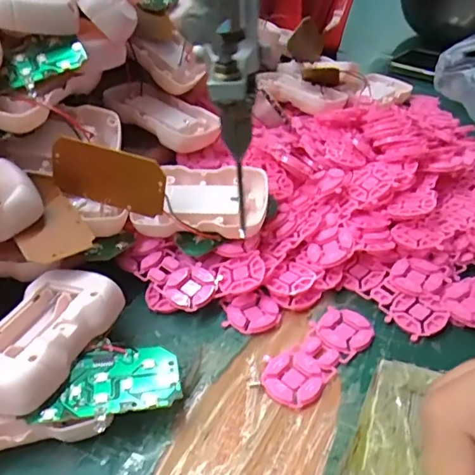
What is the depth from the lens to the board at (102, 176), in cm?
29.5
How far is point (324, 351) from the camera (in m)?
0.270
